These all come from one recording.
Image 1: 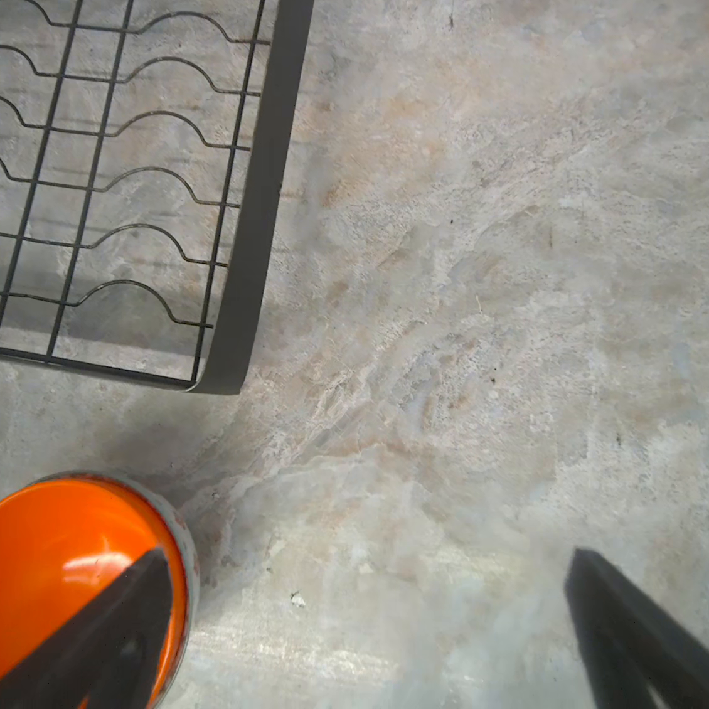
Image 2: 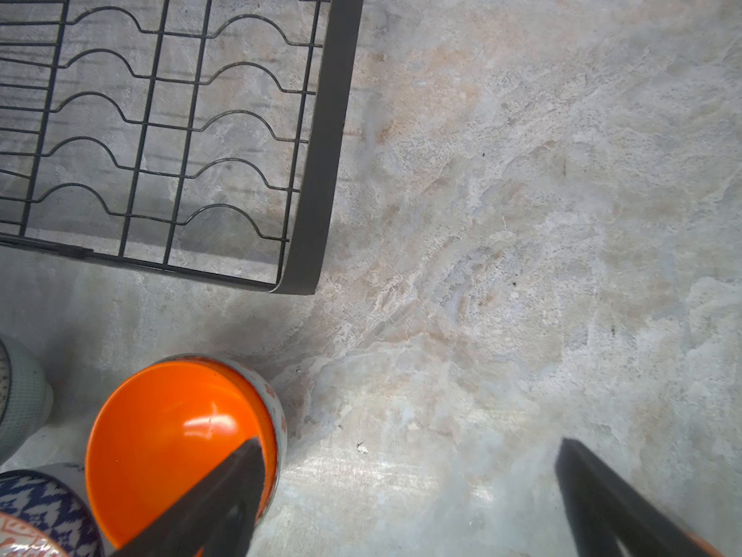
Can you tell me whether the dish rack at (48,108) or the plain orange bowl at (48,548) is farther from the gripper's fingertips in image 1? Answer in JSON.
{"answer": "dish rack"}

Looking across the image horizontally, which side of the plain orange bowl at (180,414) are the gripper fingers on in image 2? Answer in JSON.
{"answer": "right"}

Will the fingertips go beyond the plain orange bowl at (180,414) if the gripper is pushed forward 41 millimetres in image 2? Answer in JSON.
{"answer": false}

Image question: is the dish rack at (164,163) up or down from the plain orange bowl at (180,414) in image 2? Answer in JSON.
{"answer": "up"}

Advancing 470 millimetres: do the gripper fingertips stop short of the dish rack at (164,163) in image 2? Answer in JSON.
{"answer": false}

